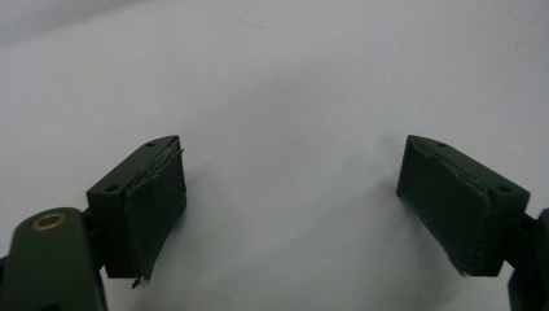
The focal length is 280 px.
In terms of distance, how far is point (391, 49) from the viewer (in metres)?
0.137

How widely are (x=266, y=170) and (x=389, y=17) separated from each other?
0.108 meters

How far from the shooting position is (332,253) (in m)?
0.096

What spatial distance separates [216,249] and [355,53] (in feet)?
0.355

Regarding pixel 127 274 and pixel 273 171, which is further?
pixel 273 171

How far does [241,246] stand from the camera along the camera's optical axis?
0.318 feet

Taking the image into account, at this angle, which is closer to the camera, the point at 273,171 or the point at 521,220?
the point at 521,220

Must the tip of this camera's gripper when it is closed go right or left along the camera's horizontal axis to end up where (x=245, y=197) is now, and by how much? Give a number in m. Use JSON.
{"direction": "left", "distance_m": 0.020}

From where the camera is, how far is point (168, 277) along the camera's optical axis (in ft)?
0.304

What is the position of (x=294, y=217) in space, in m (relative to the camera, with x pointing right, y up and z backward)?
(0.007, -0.022, -0.101)

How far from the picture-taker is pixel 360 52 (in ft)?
0.448

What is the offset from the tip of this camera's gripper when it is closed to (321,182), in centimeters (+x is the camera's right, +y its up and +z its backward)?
(0.8, -0.3, 0.6)

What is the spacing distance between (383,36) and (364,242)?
103 mm

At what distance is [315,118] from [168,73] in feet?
0.234

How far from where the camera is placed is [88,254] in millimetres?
52

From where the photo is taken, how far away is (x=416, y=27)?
144mm

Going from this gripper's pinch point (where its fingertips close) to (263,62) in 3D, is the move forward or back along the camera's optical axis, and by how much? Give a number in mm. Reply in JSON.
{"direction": "forward", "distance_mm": 20}

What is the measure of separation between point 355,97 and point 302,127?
0.094ft

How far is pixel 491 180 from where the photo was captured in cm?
6.7

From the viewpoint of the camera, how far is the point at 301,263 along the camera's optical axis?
3.72 inches

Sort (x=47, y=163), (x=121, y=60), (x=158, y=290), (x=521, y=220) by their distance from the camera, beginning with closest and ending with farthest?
(x=521, y=220) < (x=158, y=290) < (x=47, y=163) < (x=121, y=60)

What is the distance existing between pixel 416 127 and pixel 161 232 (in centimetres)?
10.5

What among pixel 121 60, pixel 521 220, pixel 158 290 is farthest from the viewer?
pixel 121 60

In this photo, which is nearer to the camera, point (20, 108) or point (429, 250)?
point (429, 250)

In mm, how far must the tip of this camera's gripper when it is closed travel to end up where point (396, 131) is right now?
45

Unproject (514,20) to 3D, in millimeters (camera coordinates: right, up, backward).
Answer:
(125, 71, -146)

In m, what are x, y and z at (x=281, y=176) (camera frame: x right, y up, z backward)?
(0.003, -0.008, -0.108)
